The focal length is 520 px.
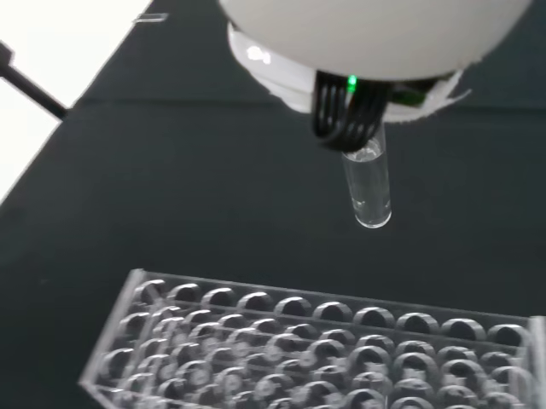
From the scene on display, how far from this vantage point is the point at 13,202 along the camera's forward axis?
1.722 ft

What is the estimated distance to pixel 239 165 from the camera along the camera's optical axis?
511 mm

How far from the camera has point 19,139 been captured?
2.158 feet

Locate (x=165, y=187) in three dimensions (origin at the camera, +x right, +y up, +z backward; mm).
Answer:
(-106, 18, -507)

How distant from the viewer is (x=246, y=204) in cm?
47.4

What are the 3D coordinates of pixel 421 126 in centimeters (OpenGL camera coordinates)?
(14.2, 7.7, -51.0)

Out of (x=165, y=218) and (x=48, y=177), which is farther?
(x=48, y=177)

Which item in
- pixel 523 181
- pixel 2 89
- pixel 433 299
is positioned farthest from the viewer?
pixel 2 89

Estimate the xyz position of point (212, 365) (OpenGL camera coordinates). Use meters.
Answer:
(-0.044, -0.114, -0.369)

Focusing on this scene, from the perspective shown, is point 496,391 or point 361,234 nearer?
point 496,391

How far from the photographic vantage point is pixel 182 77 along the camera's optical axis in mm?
632

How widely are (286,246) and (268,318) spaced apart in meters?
0.073

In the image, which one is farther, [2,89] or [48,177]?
[2,89]

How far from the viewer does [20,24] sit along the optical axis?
707mm

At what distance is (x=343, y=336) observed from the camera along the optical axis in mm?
363

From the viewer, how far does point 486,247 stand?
1.330 feet

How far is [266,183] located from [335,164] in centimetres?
6.8

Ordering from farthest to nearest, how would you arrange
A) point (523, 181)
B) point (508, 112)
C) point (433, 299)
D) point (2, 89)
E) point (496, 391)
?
point (2, 89)
point (508, 112)
point (523, 181)
point (433, 299)
point (496, 391)

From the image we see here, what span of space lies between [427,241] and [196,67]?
371 mm

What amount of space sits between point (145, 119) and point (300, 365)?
0.349 meters

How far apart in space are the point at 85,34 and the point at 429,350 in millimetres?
644

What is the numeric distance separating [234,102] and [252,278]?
0.788 ft

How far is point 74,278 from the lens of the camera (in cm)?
44.7
